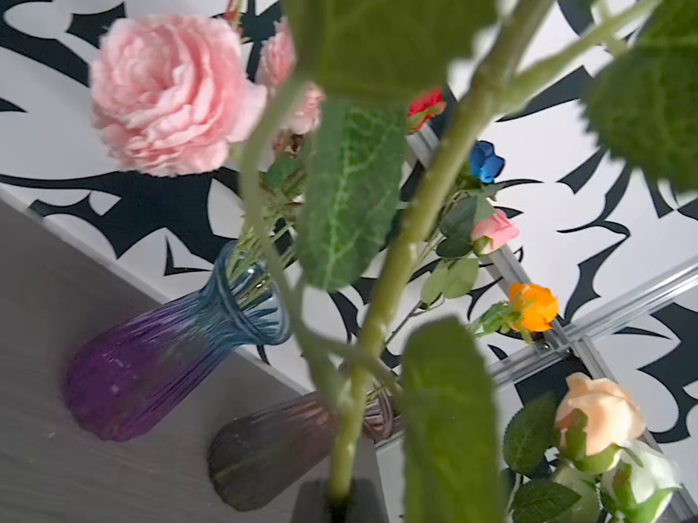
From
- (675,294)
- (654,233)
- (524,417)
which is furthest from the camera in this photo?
(675,294)

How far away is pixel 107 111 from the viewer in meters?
0.195

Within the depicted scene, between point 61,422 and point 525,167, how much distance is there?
618 mm

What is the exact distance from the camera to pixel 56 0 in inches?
17.19

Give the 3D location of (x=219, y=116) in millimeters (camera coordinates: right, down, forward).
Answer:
(-56, -59, 202)

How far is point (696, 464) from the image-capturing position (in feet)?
2.419

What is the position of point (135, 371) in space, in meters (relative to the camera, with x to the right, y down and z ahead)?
(-0.201, 0.095, 0.444)

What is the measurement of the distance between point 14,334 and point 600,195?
0.761 metres

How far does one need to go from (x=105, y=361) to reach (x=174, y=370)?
0.222 feet

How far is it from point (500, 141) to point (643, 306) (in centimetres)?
47.6

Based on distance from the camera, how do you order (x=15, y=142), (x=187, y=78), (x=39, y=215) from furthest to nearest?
(x=39, y=215)
(x=15, y=142)
(x=187, y=78)

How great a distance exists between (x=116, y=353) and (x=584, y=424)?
39.6 cm

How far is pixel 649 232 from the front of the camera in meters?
0.785

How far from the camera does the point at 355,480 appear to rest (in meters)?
0.092

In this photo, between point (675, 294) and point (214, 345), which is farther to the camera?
point (675, 294)

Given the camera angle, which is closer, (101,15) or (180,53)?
(180,53)

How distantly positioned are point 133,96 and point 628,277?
882 mm

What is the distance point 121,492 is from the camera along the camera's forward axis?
18.66 inches

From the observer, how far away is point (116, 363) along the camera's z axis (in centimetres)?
44.6

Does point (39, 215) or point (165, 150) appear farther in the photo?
point (39, 215)

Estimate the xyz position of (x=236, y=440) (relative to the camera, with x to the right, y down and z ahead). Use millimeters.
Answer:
(-136, 201, 581)

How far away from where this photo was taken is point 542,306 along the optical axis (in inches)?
25.61

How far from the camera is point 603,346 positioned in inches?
35.24
